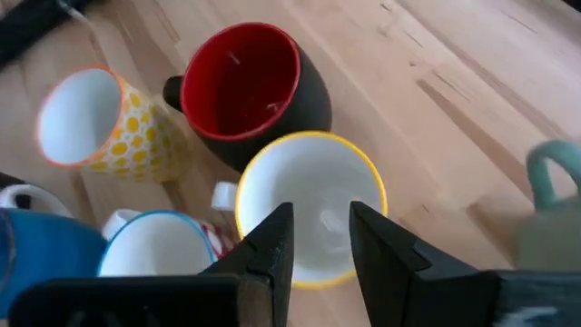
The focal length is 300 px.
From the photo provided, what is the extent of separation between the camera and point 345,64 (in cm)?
29.8

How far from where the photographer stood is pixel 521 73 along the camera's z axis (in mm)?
251

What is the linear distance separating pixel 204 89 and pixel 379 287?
192 mm

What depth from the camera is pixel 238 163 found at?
211mm

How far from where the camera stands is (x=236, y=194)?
0.571 ft

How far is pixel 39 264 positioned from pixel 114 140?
0.397 ft

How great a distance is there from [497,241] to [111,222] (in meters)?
0.285

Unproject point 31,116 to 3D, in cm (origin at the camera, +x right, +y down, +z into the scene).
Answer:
(-36.3, -6.5, 40.1)

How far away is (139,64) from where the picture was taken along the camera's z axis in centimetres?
37.4

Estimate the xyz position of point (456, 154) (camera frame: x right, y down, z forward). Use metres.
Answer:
(0.134, -0.008, 0.248)

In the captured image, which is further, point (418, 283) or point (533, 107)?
point (533, 107)

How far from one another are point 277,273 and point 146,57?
15.55 inches

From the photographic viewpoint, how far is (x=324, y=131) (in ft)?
0.747

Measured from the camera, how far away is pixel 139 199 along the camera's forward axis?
1.049ft

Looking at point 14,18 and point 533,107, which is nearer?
point 533,107

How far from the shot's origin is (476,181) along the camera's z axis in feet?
0.784

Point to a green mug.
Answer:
(554, 204)

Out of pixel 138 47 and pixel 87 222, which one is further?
pixel 138 47
